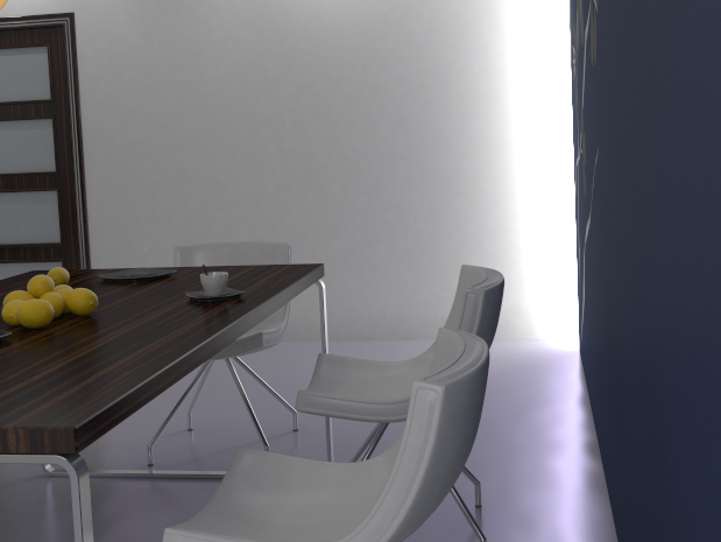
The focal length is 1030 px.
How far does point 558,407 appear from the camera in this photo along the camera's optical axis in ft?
15.1

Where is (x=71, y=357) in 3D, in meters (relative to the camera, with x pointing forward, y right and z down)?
(2.27, -0.63, 0.19)

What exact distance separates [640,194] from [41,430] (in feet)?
3.98

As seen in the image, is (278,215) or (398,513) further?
(278,215)

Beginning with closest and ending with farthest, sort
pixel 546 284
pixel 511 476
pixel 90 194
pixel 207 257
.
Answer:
1. pixel 511 476
2. pixel 207 257
3. pixel 546 284
4. pixel 90 194

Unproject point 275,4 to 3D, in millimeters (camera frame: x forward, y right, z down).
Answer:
(6034, -504, -1579)

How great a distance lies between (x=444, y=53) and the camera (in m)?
5.91

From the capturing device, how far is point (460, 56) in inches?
232

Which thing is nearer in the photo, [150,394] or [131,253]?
[150,394]

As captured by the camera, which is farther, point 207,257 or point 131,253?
point 131,253

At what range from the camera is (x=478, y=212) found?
6.01 m

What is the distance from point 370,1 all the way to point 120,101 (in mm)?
1656

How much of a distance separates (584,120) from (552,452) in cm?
135

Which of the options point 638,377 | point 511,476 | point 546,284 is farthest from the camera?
point 546,284

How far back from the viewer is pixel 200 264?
4382 mm

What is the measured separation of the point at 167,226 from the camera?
20.8 feet

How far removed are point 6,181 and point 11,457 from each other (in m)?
5.11

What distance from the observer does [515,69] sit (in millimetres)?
5861

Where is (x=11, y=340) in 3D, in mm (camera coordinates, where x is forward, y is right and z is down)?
(2495, -842, 168)

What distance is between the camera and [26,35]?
634 centimetres

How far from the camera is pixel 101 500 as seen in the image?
144 inches

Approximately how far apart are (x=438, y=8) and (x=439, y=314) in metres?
1.78

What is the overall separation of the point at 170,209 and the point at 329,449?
116 inches
